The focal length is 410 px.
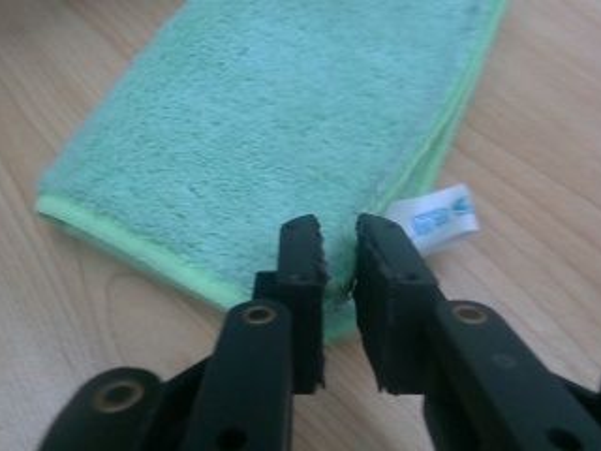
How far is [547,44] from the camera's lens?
171 millimetres

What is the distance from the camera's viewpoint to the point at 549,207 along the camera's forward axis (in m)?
0.139

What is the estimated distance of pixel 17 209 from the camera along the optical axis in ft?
0.497

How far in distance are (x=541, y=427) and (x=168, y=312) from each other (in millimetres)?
110

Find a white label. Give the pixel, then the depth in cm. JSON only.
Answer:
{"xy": [436, 218], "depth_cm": 10.2}

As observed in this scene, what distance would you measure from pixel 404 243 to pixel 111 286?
100mm

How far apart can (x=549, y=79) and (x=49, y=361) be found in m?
0.208

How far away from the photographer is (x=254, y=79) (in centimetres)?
15.6

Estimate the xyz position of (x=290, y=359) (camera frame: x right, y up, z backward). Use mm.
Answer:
(-2, -20, -61)

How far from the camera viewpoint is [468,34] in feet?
0.541

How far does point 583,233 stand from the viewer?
0.134 meters

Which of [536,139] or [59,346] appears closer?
[59,346]

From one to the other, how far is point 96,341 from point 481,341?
0.378 ft

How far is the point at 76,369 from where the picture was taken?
0.411ft

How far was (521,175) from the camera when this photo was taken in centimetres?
14.5

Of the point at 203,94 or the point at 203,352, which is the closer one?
the point at 203,352

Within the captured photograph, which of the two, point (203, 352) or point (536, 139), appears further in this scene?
point (536, 139)

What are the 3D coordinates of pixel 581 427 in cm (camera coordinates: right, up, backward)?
(3.2, -2.3, -4.6)
